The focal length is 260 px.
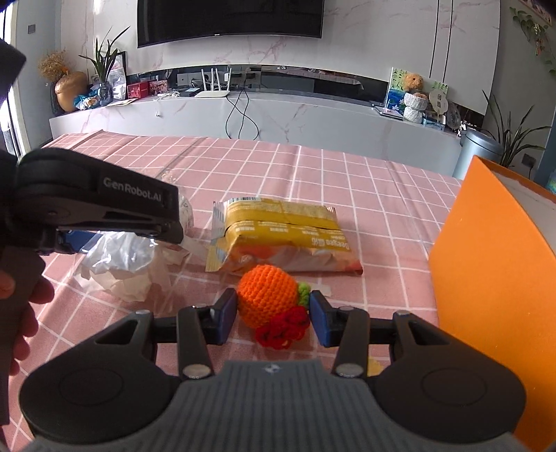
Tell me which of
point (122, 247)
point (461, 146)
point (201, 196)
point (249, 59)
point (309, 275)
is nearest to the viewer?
point (122, 247)

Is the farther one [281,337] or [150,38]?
[150,38]

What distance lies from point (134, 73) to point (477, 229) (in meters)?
2.172

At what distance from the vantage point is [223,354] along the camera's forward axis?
0.506 feet

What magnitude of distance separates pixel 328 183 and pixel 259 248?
0.186 metres

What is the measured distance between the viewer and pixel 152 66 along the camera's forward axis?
4.717 ft

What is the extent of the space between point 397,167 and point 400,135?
1050mm

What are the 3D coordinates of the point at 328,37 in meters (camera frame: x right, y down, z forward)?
(0.313, -1.154, 1.181)

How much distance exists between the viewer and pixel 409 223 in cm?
27.7

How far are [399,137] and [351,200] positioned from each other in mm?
1219

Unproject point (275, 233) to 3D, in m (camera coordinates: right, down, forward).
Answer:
(0.000, -0.001, 0.194)

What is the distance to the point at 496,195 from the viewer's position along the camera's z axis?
0.401 feet

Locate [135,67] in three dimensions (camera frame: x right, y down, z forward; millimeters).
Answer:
(-1047, -1253, 1449)

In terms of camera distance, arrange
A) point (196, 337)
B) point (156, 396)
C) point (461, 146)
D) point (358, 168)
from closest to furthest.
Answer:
point (156, 396)
point (196, 337)
point (358, 168)
point (461, 146)

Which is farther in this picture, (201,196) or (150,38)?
(150,38)

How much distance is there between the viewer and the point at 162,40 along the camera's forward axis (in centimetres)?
122.6

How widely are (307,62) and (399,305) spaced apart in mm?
1566

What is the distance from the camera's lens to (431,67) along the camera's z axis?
1133 mm

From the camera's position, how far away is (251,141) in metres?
0.444

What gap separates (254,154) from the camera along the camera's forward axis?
0.399 metres

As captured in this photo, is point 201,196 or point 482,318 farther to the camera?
point 201,196

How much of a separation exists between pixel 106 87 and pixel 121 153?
5.584 feet

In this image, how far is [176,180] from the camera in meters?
0.327
